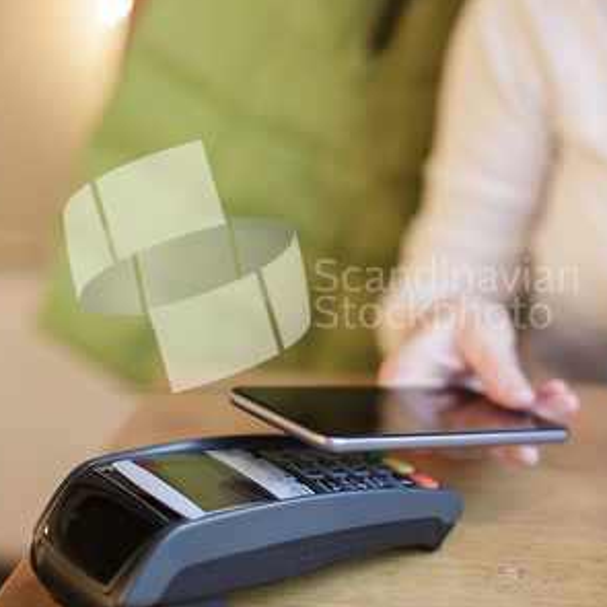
Q: Any idea how far the black card reader body at (217,529) is from the smartphone at (396,418)? No need to be exact.
A: About 12 cm.
Q: What's the camera depth reading for the smartphone at (396,418)? No need to be exact.
A: About 41 cm.
Q: For this image, determine the depth of the black card reader body at (217,529). No need to be exact.
A: About 31 cm.
Q: Roughly how long would you say the smartphone at (396,418) is? No need to be exact.
A: About 15 cm.
Q: How much does the card reader keypad at (338,470) measure along its longest side? No need to be exact.
A: About 7 cm.
